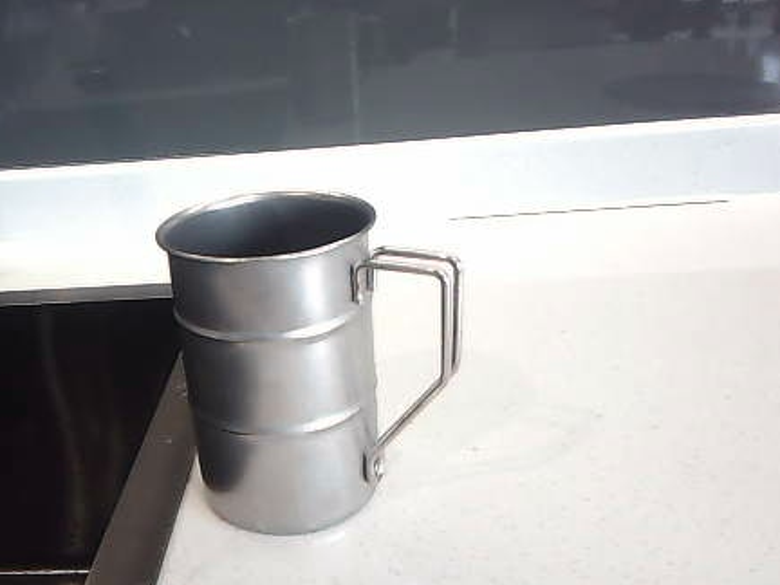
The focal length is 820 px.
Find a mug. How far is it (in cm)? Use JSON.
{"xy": [280, 363], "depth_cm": 26.2}
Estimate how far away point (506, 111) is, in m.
0.589
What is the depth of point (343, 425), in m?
0.280
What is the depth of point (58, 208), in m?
0.623
